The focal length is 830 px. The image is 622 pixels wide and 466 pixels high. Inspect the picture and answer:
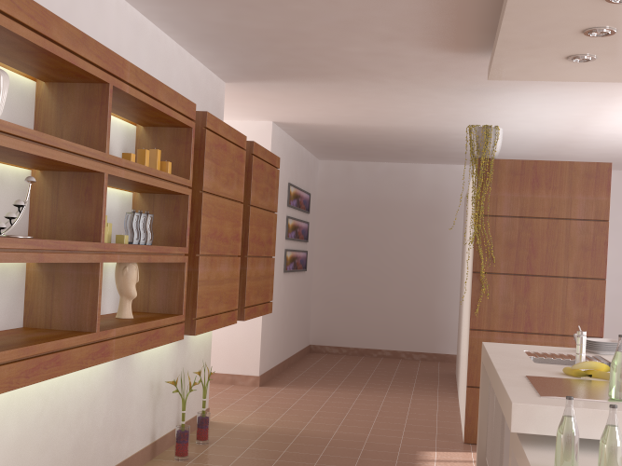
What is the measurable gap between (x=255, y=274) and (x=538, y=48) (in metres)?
2.49

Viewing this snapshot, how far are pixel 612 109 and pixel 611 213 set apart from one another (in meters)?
4.11

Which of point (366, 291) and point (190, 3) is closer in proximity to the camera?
point (190, 3)

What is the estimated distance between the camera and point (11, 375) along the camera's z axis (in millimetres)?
2515

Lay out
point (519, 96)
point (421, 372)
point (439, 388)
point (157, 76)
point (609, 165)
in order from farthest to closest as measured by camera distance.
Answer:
1. point (421, 372)
2. point (439, 388)
3. point (519, 96)
4. point (609, 165)
5. point (157, 76)

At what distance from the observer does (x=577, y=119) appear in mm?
6873

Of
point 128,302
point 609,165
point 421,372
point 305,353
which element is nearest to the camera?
point 128,302

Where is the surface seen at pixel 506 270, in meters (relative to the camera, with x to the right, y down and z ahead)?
(1.36, 0.26, 5.74)

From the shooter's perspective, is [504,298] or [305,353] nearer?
[504,298]

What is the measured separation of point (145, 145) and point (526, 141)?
16.4 ft

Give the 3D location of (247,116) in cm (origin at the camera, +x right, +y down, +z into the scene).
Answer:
(-58, -106, 762)

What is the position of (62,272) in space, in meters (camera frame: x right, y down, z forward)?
(-0.95, 0.15, 3.16)

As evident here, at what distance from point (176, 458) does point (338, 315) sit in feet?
19.3

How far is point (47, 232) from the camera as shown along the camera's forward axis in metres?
3.17

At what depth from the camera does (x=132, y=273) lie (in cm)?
377

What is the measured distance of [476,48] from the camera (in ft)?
15.7

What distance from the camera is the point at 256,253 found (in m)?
5.75

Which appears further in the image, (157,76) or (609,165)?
(609,165)

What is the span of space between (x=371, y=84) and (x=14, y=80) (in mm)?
3282

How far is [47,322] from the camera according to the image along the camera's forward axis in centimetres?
316

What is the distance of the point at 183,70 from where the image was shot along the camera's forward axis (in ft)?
16.9

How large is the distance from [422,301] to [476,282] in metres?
4.76

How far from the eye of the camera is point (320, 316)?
10.7 metres
